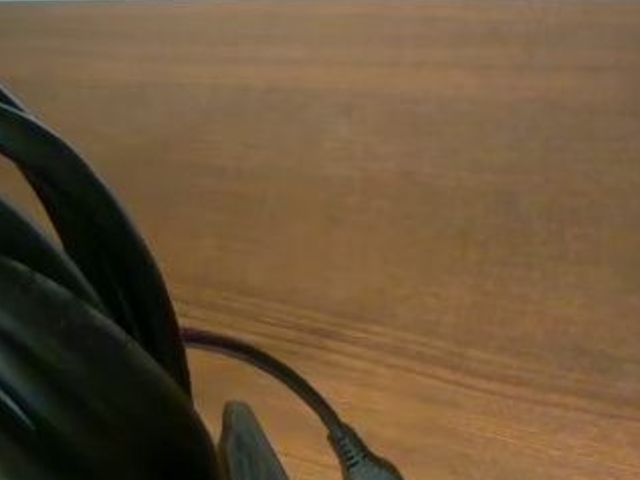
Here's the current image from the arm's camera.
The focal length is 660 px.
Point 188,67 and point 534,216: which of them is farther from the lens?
Point 188,67

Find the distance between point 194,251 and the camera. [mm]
About 532 mm

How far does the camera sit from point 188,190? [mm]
About 572 mm

